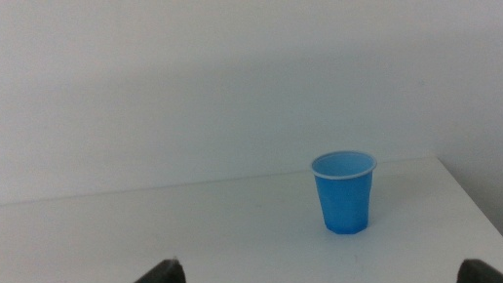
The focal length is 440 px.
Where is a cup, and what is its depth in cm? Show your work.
Position in the image: (339, 194)
Opposite edges: (343, 151), (343, 233)
Apparent size = 233 − 151 = 82 px
Actual size ≈ 9.2 cm
Depth = focal length × actual size / apparent size = 440 × 9.2 / 82 = 49.4 cm
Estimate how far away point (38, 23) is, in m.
0.56
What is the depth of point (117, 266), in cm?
47.9
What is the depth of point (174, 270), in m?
0.11
